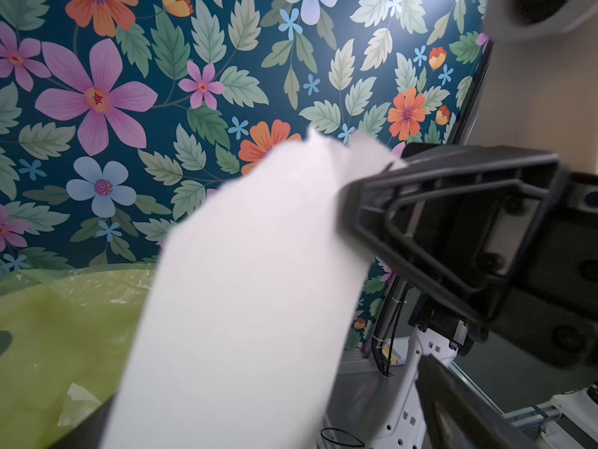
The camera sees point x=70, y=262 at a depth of 398 mm.
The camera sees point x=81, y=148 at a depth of 351 mm.
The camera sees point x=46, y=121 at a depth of 329 mm.
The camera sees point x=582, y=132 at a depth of 92 mm.
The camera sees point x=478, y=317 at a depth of 97 mm.
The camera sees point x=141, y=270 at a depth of 279 mm.
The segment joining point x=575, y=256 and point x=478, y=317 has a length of 36 mm.
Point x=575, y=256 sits 86 mm from the camera.
